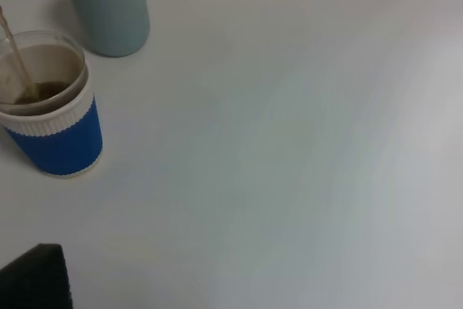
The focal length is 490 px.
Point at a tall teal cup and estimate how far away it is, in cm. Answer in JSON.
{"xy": [106, 6], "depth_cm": 40.8}
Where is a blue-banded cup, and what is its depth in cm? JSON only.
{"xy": [53, 120], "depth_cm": 31.5}
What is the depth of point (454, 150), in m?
0.425
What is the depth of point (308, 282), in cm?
34.5
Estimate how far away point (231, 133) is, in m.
0.425
